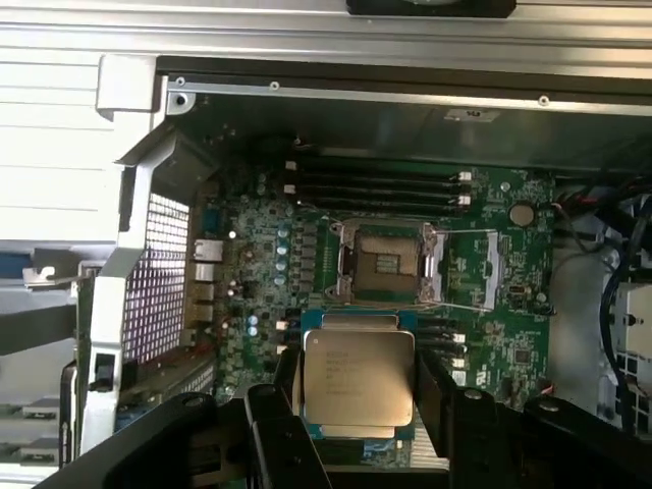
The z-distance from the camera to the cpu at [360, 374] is 144 mm.
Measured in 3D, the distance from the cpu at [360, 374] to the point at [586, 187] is 322 mm.
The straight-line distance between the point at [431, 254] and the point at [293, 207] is 127 mm.
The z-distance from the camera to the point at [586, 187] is 356 mm.
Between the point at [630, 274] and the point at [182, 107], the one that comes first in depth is the point at [182, 107].
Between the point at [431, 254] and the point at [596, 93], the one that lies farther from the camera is the point at [431, 254].
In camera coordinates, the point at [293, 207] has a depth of 357 mm.
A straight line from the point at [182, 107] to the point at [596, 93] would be 216 mm long.
